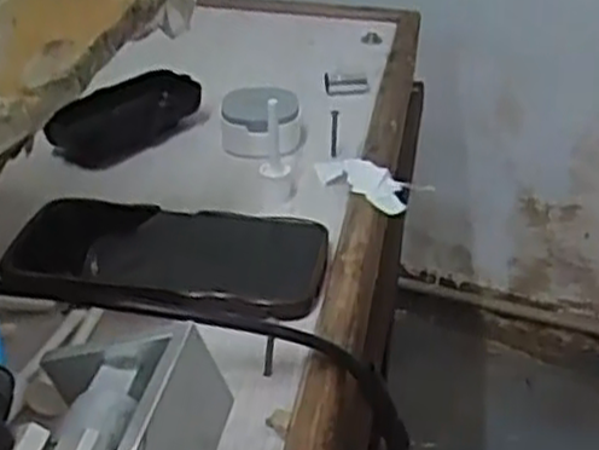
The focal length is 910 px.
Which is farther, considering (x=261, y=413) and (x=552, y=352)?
(x=552, y=352)

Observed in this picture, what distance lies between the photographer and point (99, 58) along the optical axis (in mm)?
378

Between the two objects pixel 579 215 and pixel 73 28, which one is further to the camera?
pixel 579 215

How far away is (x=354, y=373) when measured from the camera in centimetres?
42.4

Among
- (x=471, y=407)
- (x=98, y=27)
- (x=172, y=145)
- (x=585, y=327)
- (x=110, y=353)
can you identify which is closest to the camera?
(x=110, y=353)

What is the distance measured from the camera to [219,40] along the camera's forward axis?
0.900 meters

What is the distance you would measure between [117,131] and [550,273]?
1.089 m

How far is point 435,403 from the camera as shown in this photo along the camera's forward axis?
1405 millimetres

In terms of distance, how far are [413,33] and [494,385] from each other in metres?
0.786

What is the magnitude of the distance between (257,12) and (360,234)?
447 mm

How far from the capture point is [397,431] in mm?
442

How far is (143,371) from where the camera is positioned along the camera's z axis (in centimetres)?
31.0

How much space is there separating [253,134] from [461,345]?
1.133 meters

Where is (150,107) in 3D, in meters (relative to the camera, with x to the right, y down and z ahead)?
(-0.109, -0.086, 0.664)

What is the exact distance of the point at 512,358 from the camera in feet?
5.319

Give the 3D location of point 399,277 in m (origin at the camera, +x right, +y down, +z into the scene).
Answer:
(0.183, 0.096, 1.667)

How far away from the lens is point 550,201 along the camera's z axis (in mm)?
1504

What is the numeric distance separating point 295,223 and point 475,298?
115.8 cm

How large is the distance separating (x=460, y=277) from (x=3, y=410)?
142.8cm

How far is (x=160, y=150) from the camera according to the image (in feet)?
2.067

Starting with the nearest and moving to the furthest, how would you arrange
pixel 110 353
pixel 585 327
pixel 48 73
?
pixel 110 353, pixel 48 73, pixel 585 327

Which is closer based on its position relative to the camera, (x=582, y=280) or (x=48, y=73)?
(x=48, y=73)

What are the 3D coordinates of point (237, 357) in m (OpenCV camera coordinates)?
(-0.029, 0.062, 0.427)
